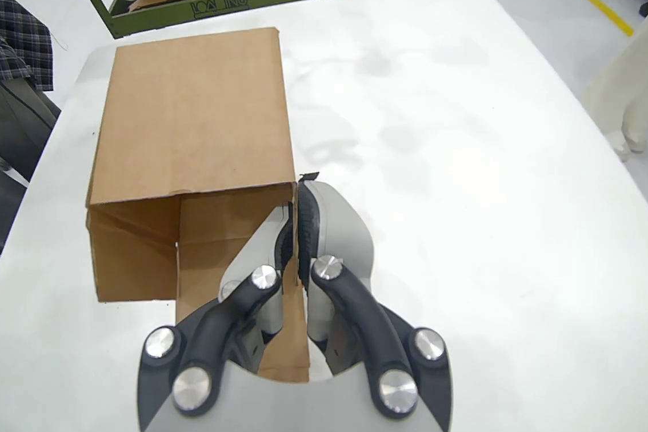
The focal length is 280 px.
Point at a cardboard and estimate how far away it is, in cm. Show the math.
Position in the image: (192, 164)
Opposite edges: (89, 190), (292, 165)
Size in the image = sqrt((292 - 89)^2 + (190 - 165)^2) = 205 px
Real size ≈ 8.2 cm
Depth = focal length * real size / size in the image = 280 * 8.2 / 205 = 11.2 cm
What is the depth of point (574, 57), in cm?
108.3
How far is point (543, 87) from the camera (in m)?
0.276
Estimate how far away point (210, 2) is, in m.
0.699
